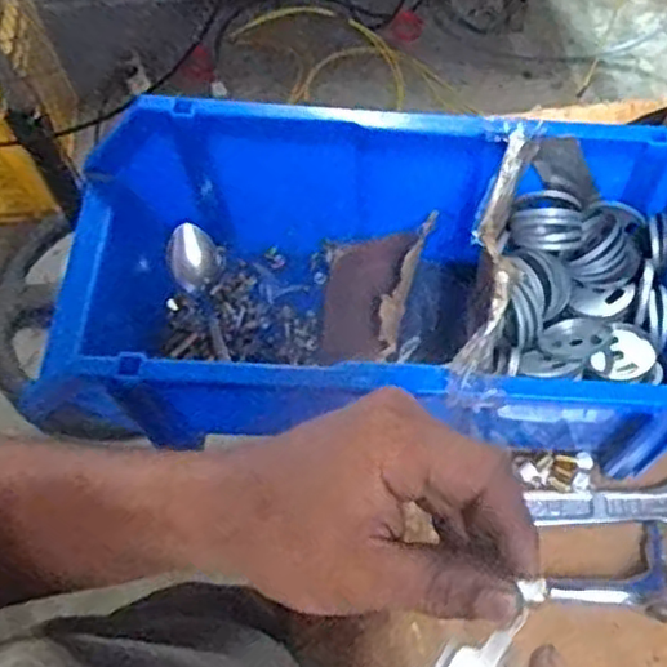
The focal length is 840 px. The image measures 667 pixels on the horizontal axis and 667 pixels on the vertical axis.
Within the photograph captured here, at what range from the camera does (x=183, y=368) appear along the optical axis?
0.50m

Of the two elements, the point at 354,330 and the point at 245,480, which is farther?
the point at 354,330

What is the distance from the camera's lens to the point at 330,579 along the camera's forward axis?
0.989 feet

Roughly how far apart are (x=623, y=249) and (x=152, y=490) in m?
0.40

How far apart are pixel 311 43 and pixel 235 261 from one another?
1.22 m

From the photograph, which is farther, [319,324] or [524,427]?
[319,324]

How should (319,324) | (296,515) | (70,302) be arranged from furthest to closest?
(319,324)
(70,302)
(296,515)

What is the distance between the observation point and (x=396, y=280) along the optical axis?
61.9cm

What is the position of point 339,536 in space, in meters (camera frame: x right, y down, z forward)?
(0.003, 0.070, 0.298)

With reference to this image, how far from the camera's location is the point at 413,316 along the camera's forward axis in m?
0.63

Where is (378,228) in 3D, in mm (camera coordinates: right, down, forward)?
(37, -85, 677)

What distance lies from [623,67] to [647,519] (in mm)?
1471

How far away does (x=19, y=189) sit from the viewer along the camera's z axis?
1.64 m

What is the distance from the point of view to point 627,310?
58.7cm

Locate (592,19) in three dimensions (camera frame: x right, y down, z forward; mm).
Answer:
(598, -726, 1855)

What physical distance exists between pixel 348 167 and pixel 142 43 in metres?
1.18

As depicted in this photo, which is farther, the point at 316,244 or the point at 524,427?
the point at 316,244

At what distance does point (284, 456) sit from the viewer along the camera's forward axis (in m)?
0.33

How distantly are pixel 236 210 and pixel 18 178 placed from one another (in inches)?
42.40

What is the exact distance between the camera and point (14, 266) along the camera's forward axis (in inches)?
62.79

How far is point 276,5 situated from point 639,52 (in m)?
0.80

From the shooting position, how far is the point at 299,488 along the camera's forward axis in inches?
12.07

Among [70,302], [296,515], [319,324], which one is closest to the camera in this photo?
[296,515]
